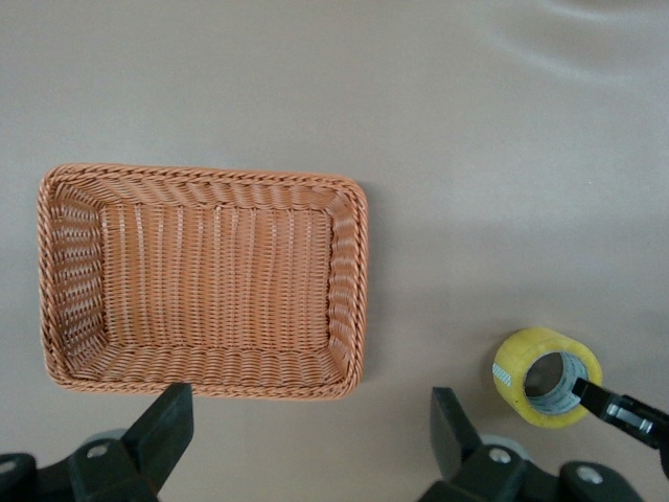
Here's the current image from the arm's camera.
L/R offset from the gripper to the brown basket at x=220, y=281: left 0.133 meters
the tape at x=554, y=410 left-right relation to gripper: right
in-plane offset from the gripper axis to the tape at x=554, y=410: right 0.272 meters, down 0.153 meters
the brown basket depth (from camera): 0.490 meters
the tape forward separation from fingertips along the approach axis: 0.311 meters
